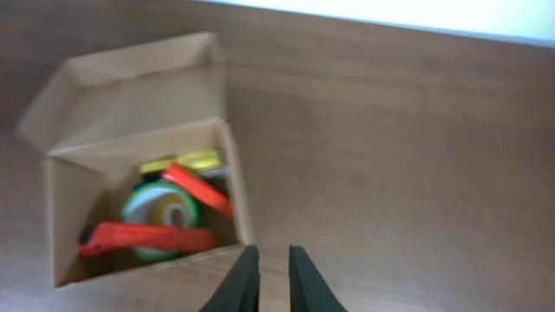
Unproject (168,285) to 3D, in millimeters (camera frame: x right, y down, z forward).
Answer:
(-135, 166, 356)

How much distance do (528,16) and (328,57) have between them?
0.981 ft

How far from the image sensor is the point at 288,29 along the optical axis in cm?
45.6

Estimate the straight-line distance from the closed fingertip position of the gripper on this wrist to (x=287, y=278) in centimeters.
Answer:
29.2

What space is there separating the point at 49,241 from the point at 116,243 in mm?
60

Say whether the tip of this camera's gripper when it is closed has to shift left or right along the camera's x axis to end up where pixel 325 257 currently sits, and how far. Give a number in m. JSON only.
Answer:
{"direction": "right", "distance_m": 0.066}

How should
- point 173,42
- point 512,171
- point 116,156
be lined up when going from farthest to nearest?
point 512,171, point 173,42, point 116,156

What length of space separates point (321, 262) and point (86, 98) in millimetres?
374

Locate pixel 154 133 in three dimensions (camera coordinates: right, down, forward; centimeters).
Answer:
(-13.2, -2.3, 30.7)

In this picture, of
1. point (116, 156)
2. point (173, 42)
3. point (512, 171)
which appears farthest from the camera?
point (512, 171)

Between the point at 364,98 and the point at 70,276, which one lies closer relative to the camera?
the point at 70,276

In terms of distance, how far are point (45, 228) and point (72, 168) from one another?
119 millimetres

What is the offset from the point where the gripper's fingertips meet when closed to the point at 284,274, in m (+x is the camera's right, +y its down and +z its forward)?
(0.013, 0.118, 0.266)

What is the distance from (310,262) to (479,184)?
1.373 feet

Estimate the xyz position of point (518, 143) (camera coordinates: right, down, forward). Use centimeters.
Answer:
(35.7, -1.7, 40.9)

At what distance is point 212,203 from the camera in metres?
0.348

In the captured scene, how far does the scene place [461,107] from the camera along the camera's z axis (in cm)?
42.3

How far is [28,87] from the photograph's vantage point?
426mm

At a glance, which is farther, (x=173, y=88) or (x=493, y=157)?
(x=493, y=157)

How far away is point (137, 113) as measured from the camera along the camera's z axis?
0.330 metres

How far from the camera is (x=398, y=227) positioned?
0.377 meters

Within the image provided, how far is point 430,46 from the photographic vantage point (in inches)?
17.74

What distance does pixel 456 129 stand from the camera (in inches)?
16.29

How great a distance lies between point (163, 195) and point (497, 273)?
1.454ft

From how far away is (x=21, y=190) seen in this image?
0.385 meters

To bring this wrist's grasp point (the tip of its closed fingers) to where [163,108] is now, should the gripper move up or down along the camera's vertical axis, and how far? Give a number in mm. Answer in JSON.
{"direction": "up", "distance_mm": 89}

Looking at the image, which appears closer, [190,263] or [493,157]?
[190,263]
